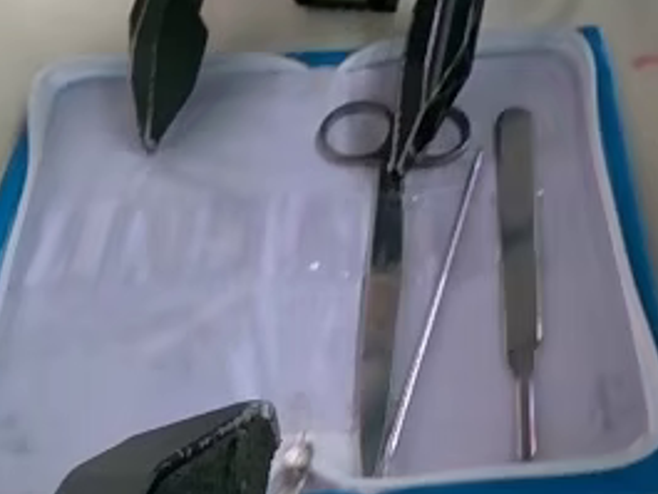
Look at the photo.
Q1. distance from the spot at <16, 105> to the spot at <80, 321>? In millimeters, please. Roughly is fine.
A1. 102

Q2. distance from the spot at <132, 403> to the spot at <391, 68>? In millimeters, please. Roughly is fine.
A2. 136

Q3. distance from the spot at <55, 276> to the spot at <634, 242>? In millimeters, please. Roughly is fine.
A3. 150

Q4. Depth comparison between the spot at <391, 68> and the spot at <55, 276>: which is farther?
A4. spot at <391, 68>

